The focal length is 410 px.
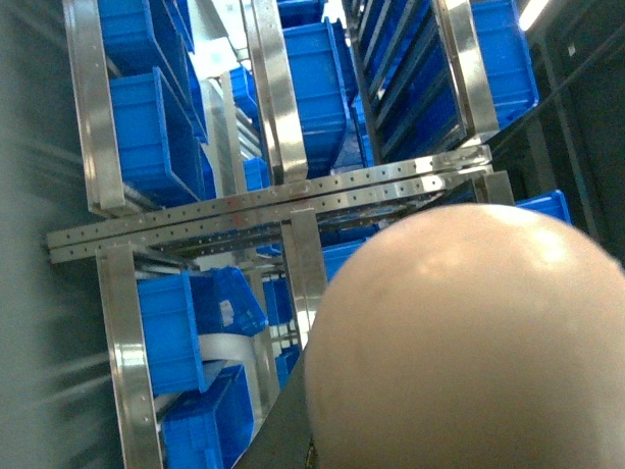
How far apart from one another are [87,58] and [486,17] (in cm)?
124.7

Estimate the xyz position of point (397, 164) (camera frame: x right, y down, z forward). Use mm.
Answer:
(272, -226, 1327)

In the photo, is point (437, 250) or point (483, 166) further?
point (483, 166)

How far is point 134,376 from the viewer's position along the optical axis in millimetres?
1143

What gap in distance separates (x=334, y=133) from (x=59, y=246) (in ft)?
3.279

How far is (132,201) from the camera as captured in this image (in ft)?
4.401

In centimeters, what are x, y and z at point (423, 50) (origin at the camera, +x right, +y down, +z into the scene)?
(37.9, -63.0, 140.8)

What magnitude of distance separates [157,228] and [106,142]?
1.002ft

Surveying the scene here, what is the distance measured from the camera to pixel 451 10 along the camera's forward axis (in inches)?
47.58

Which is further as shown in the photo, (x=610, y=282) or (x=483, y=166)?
(x=483, y=166)

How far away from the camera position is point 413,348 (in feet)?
0.195

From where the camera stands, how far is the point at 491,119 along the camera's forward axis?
3.840 feet

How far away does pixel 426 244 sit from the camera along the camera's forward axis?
0.068 m

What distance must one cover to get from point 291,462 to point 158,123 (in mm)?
1383

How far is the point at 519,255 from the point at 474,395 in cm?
2.2

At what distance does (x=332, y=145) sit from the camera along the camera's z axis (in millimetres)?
1372

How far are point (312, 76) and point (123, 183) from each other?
0.674 metres

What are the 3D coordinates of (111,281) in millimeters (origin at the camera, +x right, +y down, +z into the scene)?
(-583, 138, 1185)

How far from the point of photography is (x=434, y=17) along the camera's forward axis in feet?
4.171

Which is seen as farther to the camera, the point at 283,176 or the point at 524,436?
the point at 283,176

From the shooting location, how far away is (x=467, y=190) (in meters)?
1.237
